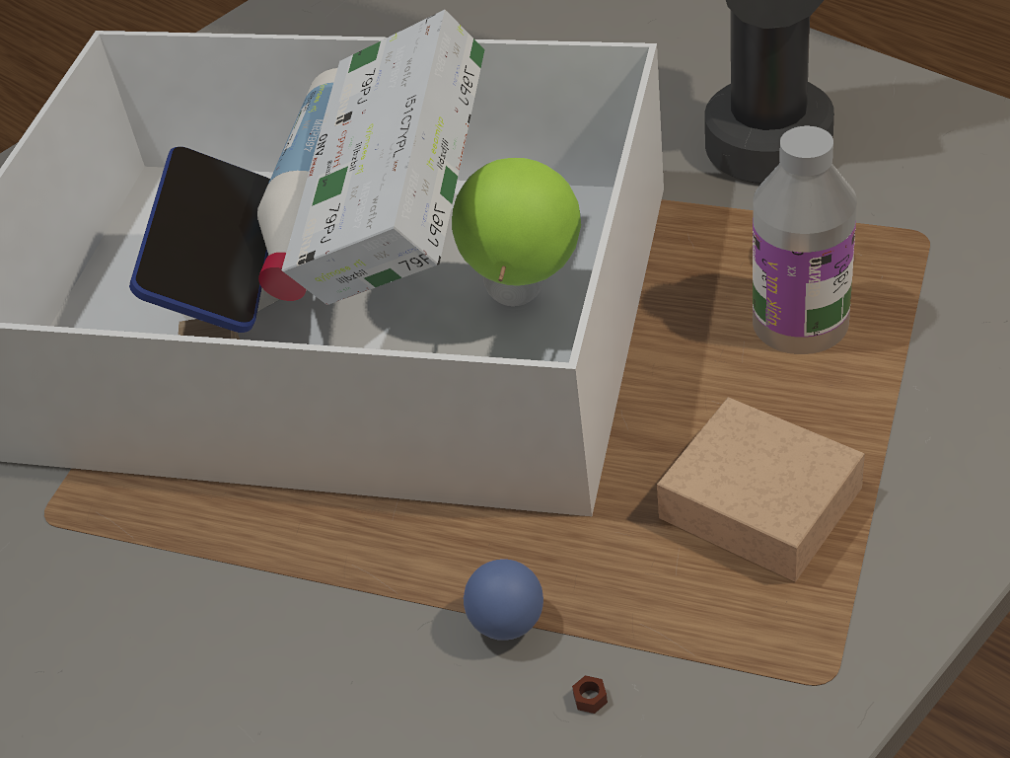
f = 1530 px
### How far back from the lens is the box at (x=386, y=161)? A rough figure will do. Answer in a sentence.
From the look of it, the box at (x=386, y=161) is 0.89 meters from the camera.

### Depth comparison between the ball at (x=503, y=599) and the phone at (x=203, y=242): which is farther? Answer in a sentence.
Of the ball at (x=503, y=599) and the phone at (x=203, y=242), the one sitting further away is the phone.

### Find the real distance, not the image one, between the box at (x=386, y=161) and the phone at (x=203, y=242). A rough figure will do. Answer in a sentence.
The actual distance between the box at (x=386, y=161) and the phone at (x=203, y=242) is close to 0.14 meters.

